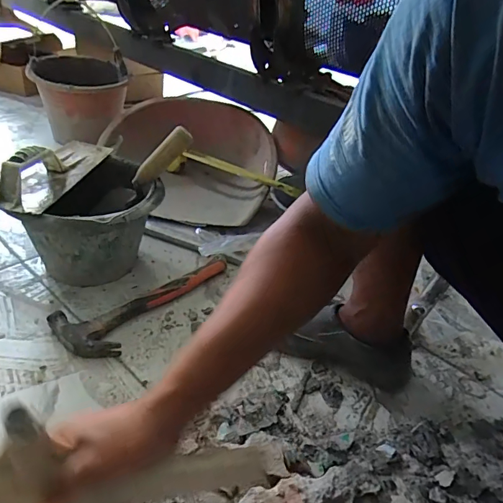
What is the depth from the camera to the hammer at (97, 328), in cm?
72.8
